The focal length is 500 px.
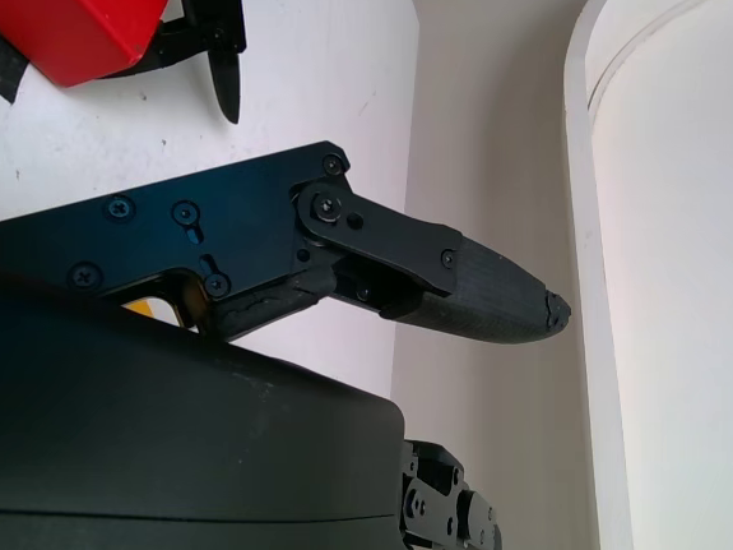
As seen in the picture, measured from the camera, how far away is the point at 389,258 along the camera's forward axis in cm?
9.5

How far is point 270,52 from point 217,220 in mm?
378

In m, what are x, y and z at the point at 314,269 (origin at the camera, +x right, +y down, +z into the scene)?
(-0.009, -0.001, 0.091)

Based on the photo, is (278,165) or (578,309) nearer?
(278,165)

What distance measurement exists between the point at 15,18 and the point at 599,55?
107.0cm

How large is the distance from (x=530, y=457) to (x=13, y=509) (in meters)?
0.711

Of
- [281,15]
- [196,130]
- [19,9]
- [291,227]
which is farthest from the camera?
[281,15]

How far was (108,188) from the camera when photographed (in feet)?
0.828

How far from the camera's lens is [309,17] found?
488 millimetres

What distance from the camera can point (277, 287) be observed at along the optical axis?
88 millimetres

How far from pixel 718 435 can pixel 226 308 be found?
0.830 m

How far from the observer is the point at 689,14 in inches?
41.38

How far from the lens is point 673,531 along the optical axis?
66.2 centimetres

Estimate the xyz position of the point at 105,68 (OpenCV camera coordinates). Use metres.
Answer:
(-0.107, -0.085, 0.204)

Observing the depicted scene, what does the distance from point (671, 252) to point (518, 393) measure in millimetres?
380

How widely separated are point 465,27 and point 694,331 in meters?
0.703

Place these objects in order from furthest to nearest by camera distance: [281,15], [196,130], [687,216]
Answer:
[687,216]
[281,15]
[196,130]

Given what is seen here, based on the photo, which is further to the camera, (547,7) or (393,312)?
(547,7)

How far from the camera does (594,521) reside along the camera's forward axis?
0.595m

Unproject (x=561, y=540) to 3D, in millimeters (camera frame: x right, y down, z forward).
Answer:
(250, 339, 635)

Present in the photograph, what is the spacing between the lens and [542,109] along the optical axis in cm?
97.4

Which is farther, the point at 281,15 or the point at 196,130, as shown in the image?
the point at 281,15

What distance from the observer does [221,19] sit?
10.07 inches
